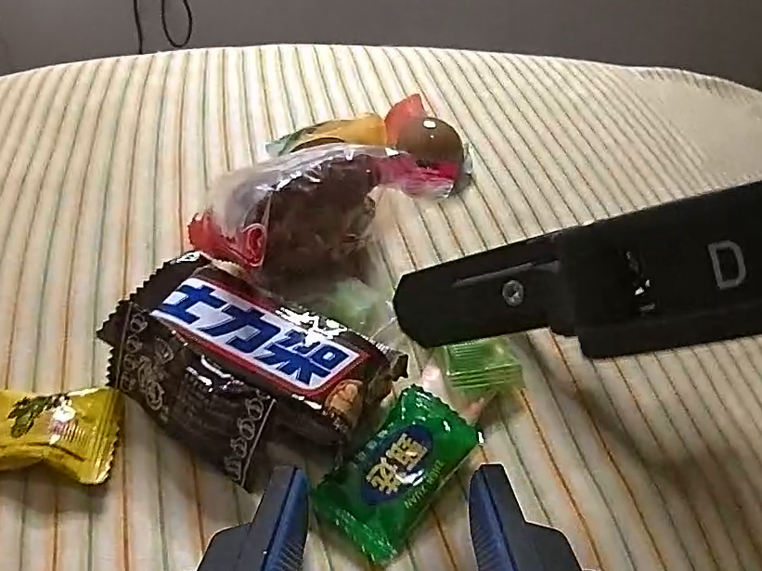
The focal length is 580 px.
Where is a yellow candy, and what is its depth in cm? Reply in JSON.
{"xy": [44, 433], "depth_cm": 12.3}
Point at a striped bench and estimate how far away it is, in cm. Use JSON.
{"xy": [587, 163], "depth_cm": 25.0}
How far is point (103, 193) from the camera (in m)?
0.187
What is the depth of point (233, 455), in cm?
13.3
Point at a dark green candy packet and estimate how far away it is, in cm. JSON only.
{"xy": [396, 474], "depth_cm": 13.6}
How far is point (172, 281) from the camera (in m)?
0.146
